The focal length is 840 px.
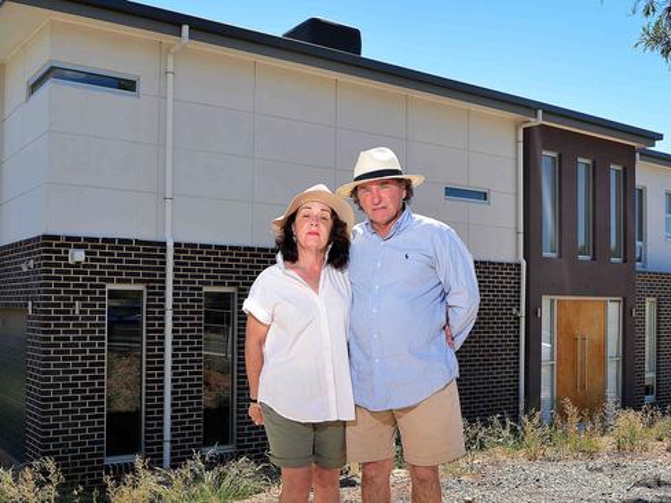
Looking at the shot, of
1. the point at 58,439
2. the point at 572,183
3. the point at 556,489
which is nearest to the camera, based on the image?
the point at 556,489

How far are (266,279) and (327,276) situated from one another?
32cm

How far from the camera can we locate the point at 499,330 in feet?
42.6

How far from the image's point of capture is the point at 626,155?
1508 cm

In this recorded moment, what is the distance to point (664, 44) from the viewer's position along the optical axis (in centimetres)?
1040

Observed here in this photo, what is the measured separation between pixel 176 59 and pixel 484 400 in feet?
22.2

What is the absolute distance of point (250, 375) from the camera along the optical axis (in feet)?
14.4

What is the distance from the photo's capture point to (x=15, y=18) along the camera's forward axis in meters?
9.10

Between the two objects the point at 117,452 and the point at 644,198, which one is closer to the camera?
the point at 117,452

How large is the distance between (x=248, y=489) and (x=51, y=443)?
7.99 feet

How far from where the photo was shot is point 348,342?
4.42 meters

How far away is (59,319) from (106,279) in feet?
2.16

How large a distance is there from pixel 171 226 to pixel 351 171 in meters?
2.92

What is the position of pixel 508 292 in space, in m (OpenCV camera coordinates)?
(2.68, 0.63, 13.09)

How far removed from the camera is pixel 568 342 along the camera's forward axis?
14.1 metres

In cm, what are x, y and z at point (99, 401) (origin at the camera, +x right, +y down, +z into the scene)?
(-252, 161, 892)

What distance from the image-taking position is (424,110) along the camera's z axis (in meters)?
12.1

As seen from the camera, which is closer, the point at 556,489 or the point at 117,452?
the point at 556,489

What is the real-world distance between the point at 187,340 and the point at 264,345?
550 centimetres

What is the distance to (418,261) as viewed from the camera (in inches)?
174

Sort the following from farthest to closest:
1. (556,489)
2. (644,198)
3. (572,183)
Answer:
(644,198) > (572,183) > (556,489)

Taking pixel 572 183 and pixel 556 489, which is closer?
pixel 556 489

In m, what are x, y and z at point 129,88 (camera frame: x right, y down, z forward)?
(-2.32, -1.84, 9.40)
